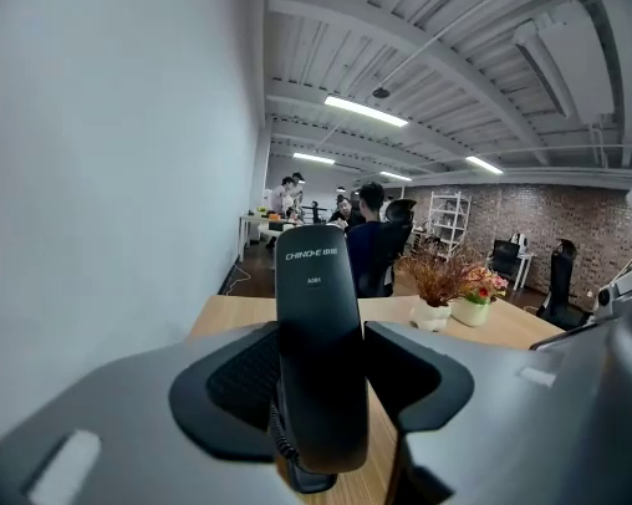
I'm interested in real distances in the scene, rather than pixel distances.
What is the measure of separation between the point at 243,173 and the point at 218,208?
1.239 m

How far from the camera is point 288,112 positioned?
3.378 m

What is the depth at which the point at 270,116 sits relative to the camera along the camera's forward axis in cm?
348.7

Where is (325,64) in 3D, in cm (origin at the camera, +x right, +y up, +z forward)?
(11.9, 250.0, 179.1)

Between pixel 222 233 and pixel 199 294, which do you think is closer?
pixel 199 294

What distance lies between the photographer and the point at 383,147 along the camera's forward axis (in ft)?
13.828

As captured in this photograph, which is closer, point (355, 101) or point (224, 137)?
point (224, 137)

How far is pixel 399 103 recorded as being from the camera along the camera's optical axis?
7.956 feet

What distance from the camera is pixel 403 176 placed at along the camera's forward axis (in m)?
4.757

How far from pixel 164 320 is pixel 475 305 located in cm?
129.2

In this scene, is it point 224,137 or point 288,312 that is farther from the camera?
point 224,137

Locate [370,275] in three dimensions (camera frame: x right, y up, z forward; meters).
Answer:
(0.390, -0.170, 1.331)

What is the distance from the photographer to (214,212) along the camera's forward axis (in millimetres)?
1511

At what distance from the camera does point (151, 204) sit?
0.595 m

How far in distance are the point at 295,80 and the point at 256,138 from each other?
1.420 metres

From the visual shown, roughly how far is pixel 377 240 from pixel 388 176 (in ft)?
14.501

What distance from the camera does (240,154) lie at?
7.183 feet

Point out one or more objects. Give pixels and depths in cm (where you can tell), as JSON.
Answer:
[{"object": "telephone handset", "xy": [316, 290], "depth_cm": 10.3}, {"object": "coiled black cord", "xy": [280, 429]}]
